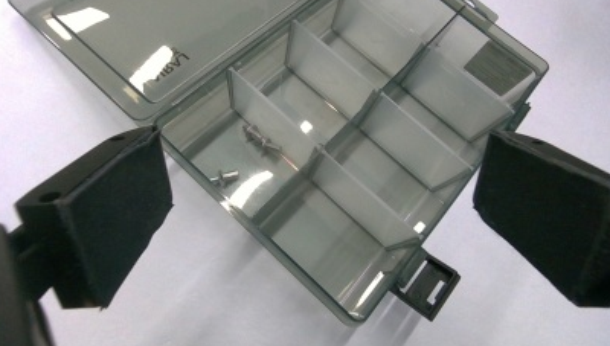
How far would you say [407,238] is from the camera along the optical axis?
6.34 inches

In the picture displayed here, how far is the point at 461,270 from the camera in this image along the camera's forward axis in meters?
0.193

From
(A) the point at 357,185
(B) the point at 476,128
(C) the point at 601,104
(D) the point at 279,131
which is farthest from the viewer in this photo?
(C) the point at 601,104

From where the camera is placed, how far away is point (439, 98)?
0.708 ft

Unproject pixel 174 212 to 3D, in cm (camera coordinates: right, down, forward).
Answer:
(-7.1, 2.2, 18.0)

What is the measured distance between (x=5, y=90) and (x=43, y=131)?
0.036 meters

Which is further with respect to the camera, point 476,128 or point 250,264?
point 476,128

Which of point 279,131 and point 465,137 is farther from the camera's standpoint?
point 465,137

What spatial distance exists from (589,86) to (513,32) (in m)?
0.072

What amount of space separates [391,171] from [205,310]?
133mm

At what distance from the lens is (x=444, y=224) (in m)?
0.201

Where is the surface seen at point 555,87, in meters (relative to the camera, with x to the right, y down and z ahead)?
(0.194, -0.066, 0.255)

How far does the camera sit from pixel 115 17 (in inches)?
8.29

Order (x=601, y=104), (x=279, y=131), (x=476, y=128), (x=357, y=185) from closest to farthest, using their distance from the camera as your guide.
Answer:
(x=357, y=185)
(x=279, y=131)
(x=476, y=128)
(x=601, y=104)

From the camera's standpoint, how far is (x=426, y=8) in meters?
0.231

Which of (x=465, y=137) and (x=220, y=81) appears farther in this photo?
(x=465, y=137)

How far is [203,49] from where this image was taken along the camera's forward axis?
0.663ft

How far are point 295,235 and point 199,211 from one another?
0.055 meters

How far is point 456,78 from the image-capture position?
197 millimetres

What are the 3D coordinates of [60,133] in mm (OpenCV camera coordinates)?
(-139, -23, 186)

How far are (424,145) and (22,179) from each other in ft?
0.713

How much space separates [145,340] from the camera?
0.157 metres

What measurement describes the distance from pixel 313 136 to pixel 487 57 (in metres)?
0.131
